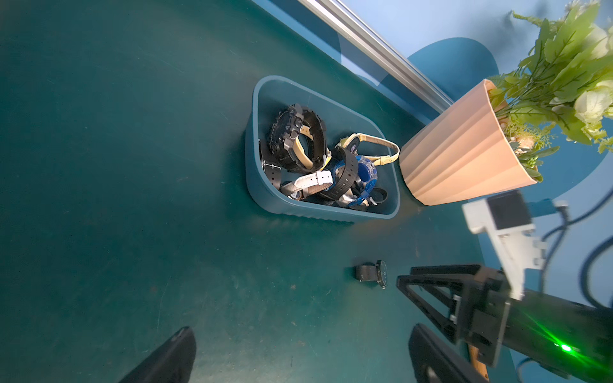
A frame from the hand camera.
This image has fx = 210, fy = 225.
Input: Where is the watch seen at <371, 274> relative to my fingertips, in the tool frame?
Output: Right: 10.0 cm; down: 14.6 cm; forward: 17.4 cm
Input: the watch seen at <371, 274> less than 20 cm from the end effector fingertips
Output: No
